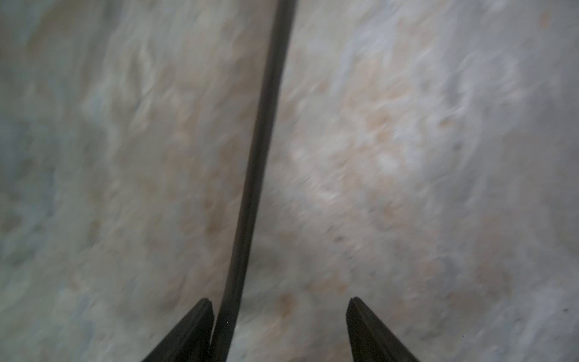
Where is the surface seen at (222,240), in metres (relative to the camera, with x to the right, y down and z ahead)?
(-0.030, 0.024, 0.100)

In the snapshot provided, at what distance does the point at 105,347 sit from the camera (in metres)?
0.095

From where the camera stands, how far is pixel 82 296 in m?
0.089

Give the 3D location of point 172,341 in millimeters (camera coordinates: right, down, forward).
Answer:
(-37, 47, 67)

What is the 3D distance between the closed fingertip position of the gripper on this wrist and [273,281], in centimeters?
1.4

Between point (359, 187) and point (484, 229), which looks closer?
point (359, 187)

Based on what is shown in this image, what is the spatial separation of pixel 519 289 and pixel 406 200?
0.120 metres

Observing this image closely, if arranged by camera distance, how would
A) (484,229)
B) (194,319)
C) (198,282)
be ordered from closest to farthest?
1. (194,319)
2. (198,282)
3. (484,229)

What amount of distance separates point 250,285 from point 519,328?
20.8 centimetres

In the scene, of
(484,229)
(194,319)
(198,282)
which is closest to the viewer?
(194,319)

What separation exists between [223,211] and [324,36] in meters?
0.093

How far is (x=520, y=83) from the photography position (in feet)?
0.401

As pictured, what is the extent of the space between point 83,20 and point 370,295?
0.595ft

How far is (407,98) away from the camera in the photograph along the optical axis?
0.360ft

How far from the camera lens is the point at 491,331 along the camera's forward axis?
14.6 cm

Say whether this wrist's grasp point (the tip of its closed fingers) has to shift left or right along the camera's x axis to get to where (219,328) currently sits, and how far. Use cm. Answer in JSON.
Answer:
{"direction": "left", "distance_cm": 3.1}

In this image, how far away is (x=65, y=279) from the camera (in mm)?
87

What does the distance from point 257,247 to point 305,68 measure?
0.086 metres

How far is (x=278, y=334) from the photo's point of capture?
0.368 feet

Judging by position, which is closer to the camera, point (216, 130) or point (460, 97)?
point (216, 130)

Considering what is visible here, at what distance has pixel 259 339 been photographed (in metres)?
0.110

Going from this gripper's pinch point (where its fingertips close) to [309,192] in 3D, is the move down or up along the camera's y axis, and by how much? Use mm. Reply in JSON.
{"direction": "up", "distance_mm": 48}

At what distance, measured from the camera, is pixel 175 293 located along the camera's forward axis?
98 mm

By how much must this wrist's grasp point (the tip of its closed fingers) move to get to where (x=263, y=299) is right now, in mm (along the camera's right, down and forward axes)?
(-10, 5, 13)

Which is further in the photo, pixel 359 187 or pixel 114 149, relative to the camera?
pixel 359 187

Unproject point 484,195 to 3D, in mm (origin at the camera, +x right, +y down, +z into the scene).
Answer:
(127, 4, 128)
